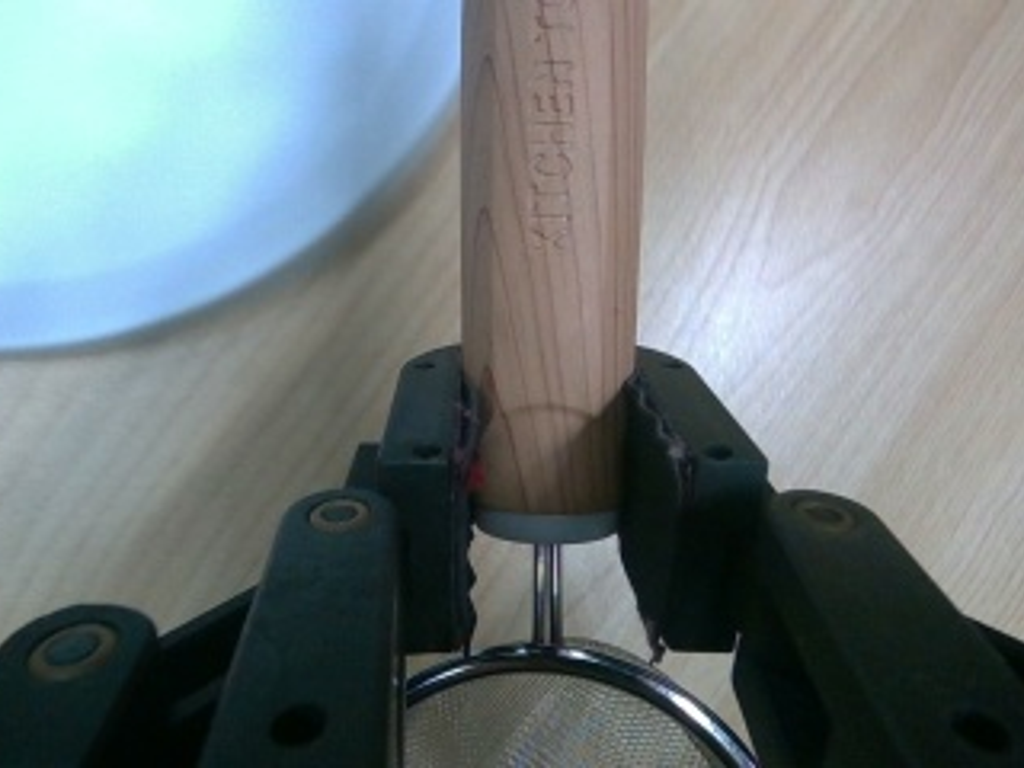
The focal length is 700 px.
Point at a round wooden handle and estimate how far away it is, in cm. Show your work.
Location: (555, 206)
Edge pixels: (462, 259), (638, 259)
Size in the image = 638 - 462 = 176 px
Real size: about 2.3 cm
Depth = focal length * real size / size in the image = 700 * 2.3 / 176 = 9.1 cm
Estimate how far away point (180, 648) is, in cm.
6.6
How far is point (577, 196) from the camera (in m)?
0.087
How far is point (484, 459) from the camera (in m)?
0.093
